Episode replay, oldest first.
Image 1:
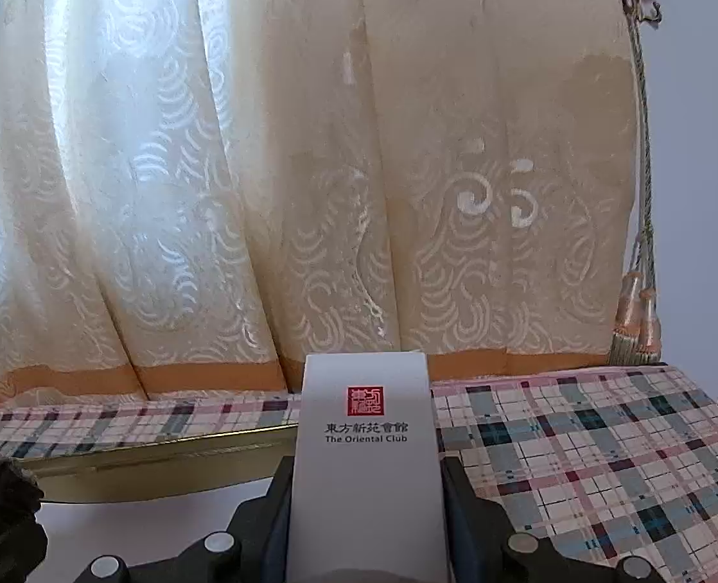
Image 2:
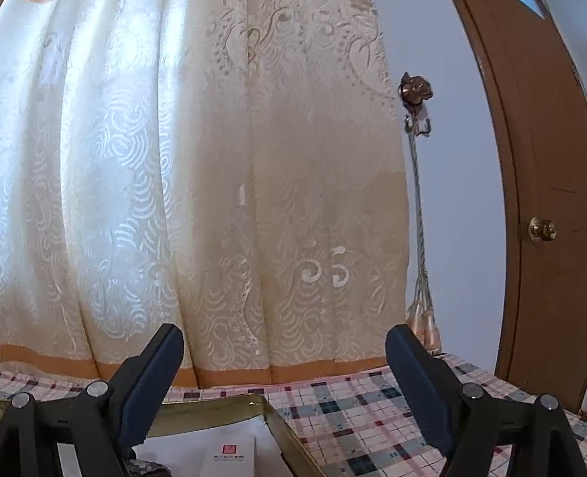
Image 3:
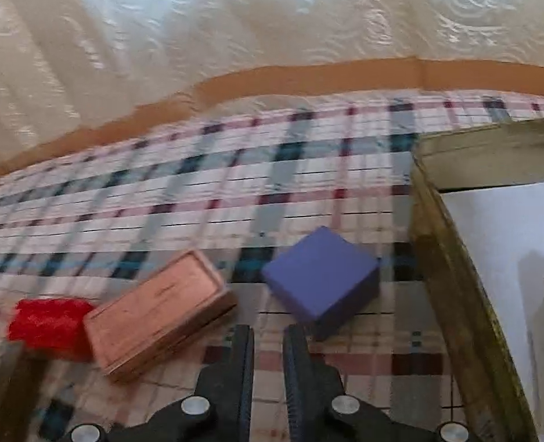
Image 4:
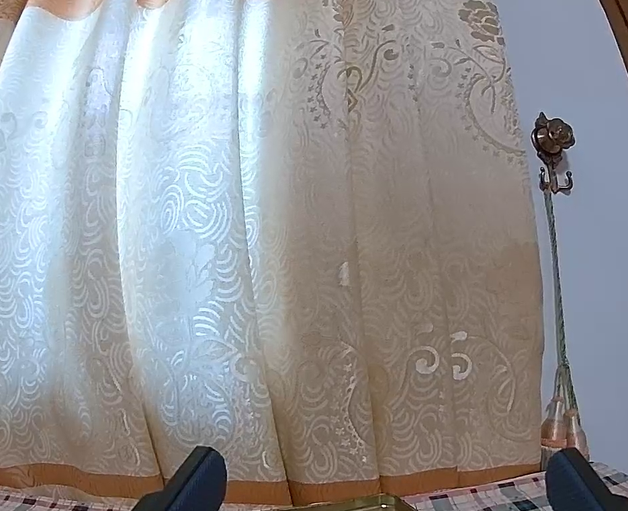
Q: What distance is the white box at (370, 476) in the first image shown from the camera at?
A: About 9.6 cm.
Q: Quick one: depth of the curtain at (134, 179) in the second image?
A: 31.7 cm from the camera.
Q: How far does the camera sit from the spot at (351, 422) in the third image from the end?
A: Approximately 27.6 cm.
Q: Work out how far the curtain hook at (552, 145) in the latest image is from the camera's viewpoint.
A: The camera is 52.0 cm from the curtain hook at (552, 145) in the latest image.
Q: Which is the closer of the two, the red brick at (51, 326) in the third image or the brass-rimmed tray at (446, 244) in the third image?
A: Should be the brass-rimmed tray.
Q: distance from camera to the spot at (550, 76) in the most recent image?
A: About 56.0 cm from the camera.
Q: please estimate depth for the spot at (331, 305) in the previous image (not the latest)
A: About 13.7 cm from the camera.
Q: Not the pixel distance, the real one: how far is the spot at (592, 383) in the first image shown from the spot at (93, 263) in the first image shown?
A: I'd say 45.2 cm.
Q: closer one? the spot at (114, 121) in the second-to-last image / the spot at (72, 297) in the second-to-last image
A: I'd say the spot at (72, 297) in the second-to-last image.
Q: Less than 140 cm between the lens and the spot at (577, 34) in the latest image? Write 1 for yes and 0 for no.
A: 1
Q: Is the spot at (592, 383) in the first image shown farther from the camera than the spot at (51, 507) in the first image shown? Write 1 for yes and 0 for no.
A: 1
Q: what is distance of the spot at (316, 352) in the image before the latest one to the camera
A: It's roughly 14.3 cm from the lens.
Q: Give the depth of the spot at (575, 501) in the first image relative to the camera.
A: Estimated at 18.5 cm.
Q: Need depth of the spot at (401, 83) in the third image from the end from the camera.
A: About 47.8 cm from the camera.
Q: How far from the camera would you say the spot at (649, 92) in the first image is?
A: That's 29.0 cm.
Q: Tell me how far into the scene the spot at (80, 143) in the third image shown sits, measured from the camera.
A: I'd estimate 39.9 cm.
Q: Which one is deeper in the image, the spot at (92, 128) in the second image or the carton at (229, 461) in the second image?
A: I'd go with the spot at (92, 128) in the second image.
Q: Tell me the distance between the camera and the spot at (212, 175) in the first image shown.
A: I'd estimate 26.3 cm.
